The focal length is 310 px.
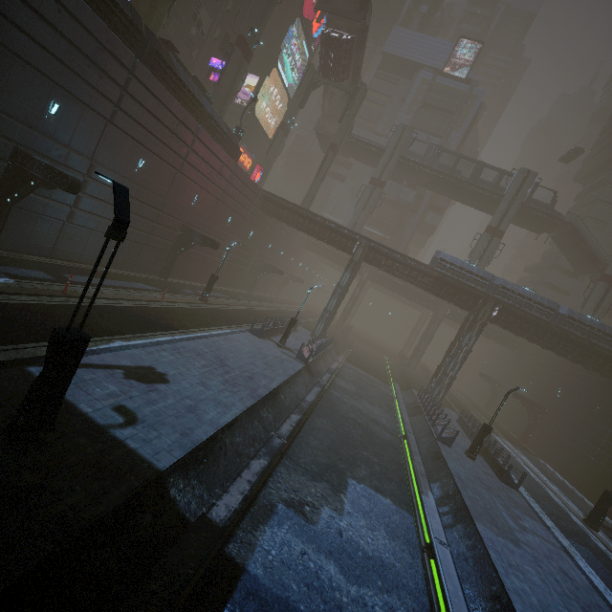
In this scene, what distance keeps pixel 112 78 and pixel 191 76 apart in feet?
34.8

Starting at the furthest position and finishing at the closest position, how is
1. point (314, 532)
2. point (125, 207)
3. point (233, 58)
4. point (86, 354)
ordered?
point (233, 58)
point (86, 354)
point (314, 532)
point (125, 207)

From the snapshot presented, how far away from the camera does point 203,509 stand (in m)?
8.12

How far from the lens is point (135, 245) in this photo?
22.4 metres

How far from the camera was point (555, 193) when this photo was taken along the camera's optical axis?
39.4 metres

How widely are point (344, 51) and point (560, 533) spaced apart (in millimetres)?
45384

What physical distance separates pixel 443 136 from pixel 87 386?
63.7 meters

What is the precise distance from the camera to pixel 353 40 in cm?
3412

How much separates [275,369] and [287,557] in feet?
34.6

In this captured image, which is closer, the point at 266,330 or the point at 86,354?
the point at 86,354

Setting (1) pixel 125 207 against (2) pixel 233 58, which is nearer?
(1) pixel 125 207

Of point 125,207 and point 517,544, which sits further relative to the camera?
point 517,544

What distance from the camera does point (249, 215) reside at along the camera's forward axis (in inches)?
1347

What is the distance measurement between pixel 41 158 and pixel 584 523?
3655cm

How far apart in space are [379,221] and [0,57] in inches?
2018

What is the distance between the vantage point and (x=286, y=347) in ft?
79.6

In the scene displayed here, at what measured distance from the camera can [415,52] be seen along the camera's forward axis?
57.6m

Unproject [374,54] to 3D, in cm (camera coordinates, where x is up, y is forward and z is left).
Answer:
(5697, 6919, -1546)

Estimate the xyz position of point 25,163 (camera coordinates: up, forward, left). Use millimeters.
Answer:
(6260, 13398, 12289)

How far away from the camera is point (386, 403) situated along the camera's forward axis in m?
27.6

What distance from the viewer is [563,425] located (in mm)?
31500

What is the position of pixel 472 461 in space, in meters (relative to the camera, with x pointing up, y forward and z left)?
(-10.09, 19.88, -10.84)

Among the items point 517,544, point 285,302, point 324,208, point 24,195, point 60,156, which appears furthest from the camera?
point 324,208
